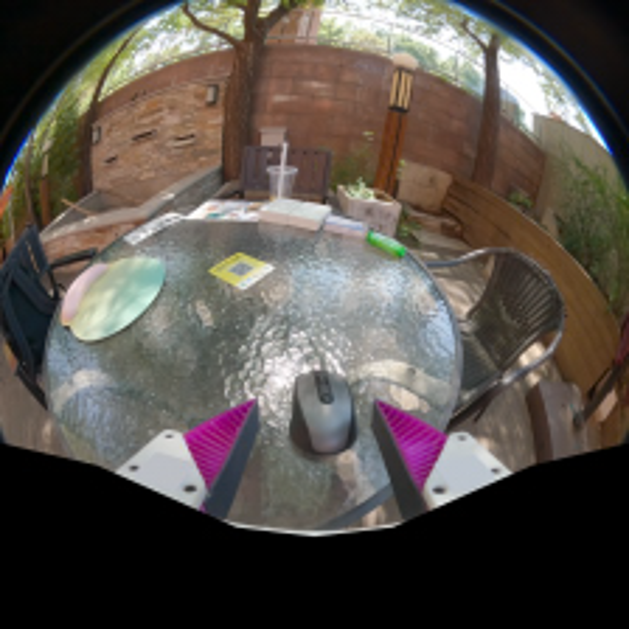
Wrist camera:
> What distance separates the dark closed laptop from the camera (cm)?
Dark closed laptop not visible.
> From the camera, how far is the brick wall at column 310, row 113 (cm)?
244.2
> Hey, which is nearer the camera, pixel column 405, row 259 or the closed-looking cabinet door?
Not in view.
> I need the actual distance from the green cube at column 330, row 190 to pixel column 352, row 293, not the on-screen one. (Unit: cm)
No green cube visible.
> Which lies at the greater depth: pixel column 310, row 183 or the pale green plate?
pixel column 310, row 183
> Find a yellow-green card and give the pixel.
column 242, row 270
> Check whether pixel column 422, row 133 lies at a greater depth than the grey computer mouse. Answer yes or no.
Yes.
